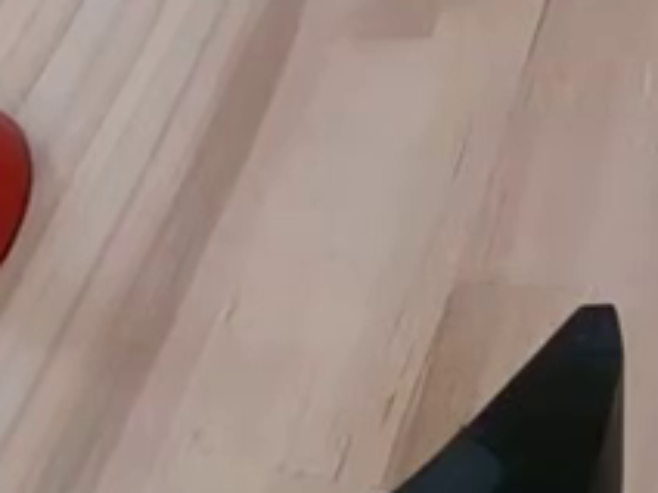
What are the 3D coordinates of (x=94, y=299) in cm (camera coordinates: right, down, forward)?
(-8.8, 2.0, 42.9)

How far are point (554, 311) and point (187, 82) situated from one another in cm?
22.1

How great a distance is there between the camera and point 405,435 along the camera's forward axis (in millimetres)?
329

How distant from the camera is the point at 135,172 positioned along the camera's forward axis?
0.457 m

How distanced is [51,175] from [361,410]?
0.690ft

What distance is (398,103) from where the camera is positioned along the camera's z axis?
40.0 cm

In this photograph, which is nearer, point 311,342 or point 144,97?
point 311,342

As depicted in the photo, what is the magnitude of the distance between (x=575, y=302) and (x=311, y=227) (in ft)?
0.372

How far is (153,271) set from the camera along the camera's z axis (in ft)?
1.383

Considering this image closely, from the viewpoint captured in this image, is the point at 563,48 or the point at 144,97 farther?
the point at 144,97

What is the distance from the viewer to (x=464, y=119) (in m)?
0.379

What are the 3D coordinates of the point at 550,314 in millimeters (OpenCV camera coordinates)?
(72, 22, 321)

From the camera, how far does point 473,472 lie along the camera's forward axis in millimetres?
69

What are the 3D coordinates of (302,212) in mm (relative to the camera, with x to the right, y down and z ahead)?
(-8, -13, 397)

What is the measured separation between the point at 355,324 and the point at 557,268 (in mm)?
74

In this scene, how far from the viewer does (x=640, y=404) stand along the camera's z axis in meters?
0.291

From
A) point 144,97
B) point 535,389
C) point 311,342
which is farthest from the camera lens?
point 144,97

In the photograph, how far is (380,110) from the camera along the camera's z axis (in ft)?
1.323

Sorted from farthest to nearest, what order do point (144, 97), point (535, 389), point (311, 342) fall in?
point (144, 97) → point (311, 342) → point (535, 389)

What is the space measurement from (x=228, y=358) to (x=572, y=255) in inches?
5.14

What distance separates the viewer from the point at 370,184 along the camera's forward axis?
15.22 inches

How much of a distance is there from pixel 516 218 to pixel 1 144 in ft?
0.817

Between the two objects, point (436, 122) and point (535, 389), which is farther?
point (436, 122)
